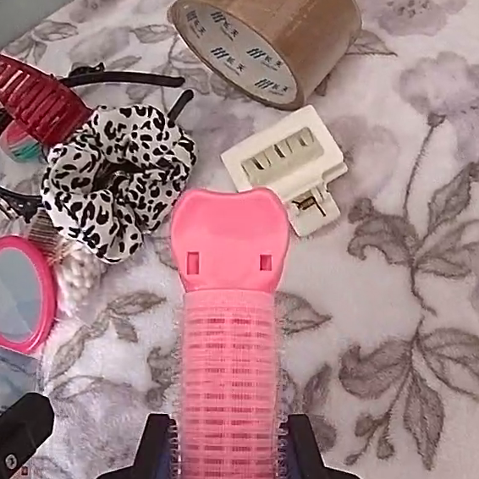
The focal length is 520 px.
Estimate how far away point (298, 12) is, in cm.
21.2
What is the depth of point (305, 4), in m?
0.212
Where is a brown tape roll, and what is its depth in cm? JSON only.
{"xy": [270, 18], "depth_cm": 20.9}
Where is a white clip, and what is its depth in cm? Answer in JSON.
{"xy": [294, 159], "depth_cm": 22.8}
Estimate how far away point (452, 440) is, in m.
0.179
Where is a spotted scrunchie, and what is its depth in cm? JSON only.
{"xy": [115, 178], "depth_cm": 25.1}
